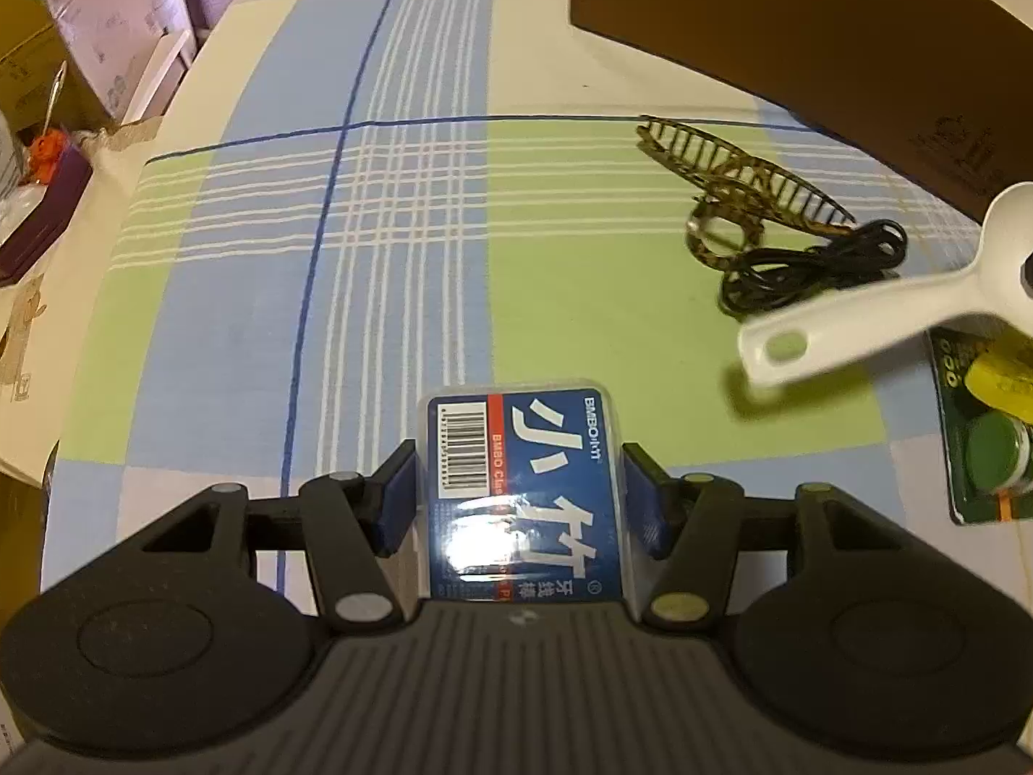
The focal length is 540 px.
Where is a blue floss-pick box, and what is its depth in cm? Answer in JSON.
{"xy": [525, 483], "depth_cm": 12.0}
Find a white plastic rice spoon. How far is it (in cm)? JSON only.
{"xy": [916, 295], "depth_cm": 15.7}
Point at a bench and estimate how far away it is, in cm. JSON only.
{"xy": [417, 239], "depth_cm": 21.2}
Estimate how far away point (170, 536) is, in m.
0.07
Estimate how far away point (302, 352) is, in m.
0.19
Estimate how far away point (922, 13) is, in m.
0.16
